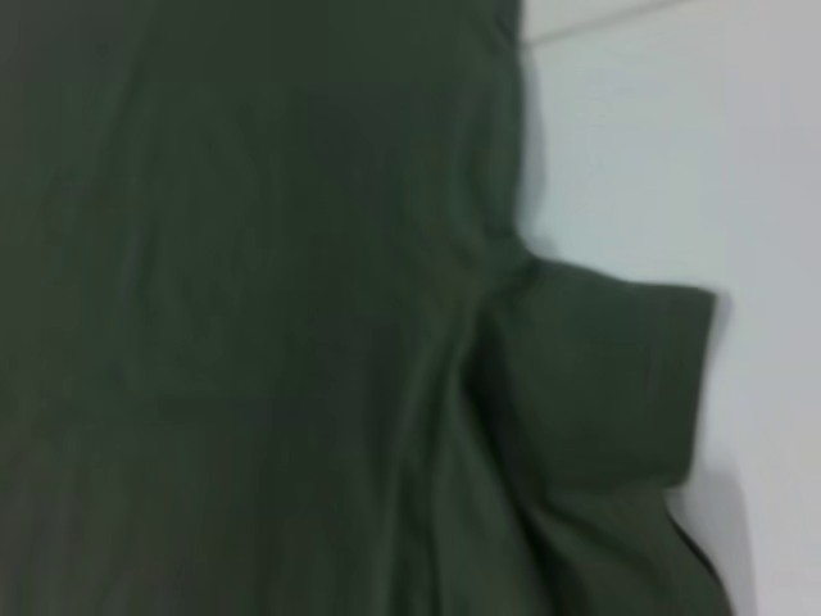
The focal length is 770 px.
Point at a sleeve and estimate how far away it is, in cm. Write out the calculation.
Location: (592, 358)
Endpoints: (476, 364), (698, 396)
Size in the image = sqrt((698 - 476)^2 + (396 - 364)^2) = 224 px
Physical size: about 9.7 cm
Distance = focal length * physical size / size in the image = 770 * 9.7 / 224 = 33.3 cm
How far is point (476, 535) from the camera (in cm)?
32.5
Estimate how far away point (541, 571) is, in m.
0.308
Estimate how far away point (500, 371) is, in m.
0.352
